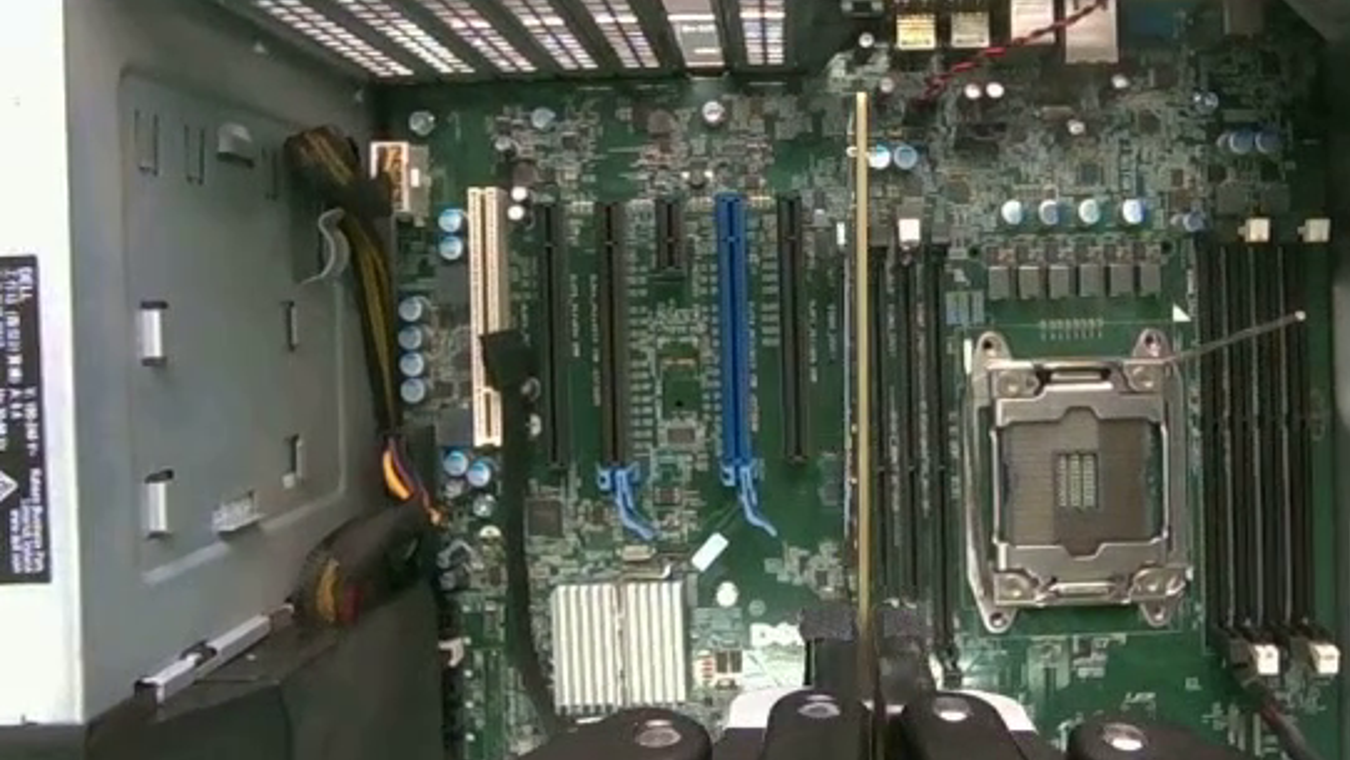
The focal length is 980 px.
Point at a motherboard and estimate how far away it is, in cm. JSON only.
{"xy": [1099, 492], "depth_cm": 34.0}
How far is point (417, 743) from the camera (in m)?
0.297
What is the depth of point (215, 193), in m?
0.246
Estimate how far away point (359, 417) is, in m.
0.326
